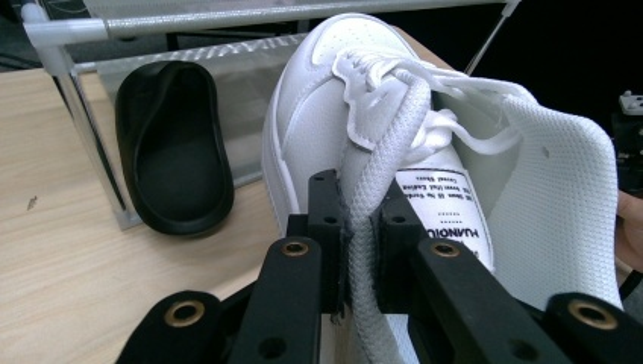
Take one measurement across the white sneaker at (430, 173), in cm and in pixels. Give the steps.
Actual size ~ 13.9 cm
Edges: (276, 215), (599, 128)
Apparent size = sqrt((599 - 276)**2 + (215 - 128)**2) = 335 px
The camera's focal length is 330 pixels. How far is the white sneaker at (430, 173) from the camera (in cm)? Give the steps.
Distance = focal length * actual size / apparent size = 330 * 13.9 / 335 = 13.7 cm
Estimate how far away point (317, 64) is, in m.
0.17
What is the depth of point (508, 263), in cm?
10.6
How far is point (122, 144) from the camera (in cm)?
32.7
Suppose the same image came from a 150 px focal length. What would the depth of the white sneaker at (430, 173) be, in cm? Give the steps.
Distance = focal length * actual size / apparent size = 150 * 13.9 / 335 = 6.2 cm
